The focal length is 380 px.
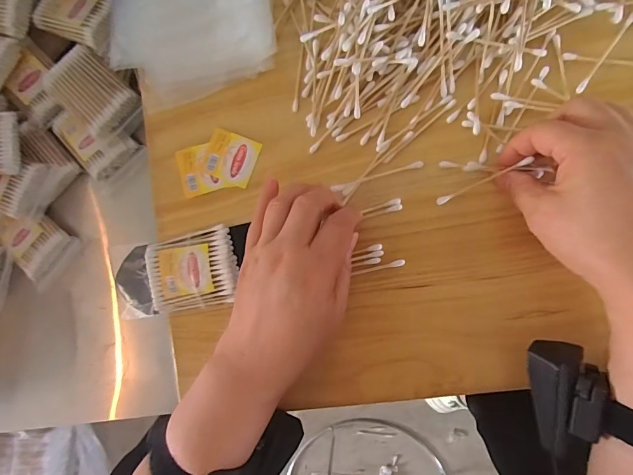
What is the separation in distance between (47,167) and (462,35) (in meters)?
0.390

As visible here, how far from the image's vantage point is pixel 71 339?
23.61 inches

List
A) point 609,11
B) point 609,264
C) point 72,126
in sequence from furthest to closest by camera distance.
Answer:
1. point 72,126
2. point 609,11
3. point 609,264

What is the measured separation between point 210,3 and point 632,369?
37.8 centimetres

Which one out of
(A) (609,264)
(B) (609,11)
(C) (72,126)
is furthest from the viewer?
(C) (72,126)

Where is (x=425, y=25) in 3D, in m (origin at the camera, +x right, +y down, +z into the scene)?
(0.080, -0.156, 0.276)

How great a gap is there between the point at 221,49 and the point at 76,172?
21.0 centimetres

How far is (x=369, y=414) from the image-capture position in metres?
0.800

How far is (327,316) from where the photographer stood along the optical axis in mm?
250

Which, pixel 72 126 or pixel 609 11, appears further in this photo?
pixel 72 126

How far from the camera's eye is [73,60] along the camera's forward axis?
0.356m

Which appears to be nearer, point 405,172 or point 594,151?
point 594,151

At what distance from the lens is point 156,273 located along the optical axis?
31.1 centimetres

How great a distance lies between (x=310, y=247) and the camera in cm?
24.8

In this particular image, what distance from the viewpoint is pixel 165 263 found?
1.015ft

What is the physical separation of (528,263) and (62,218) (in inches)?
17.45

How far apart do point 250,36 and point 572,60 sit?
243mm

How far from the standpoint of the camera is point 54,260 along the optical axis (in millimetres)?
388

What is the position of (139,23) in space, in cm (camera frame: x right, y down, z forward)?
(-14.3, -17.3, 30.4)

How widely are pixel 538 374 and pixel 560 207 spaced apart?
0.368ft

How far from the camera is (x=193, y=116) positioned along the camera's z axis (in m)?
0.320

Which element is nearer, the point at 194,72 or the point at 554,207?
the point at 554,207

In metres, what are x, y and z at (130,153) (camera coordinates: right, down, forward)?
(-0.186, -0.084, 0.377)
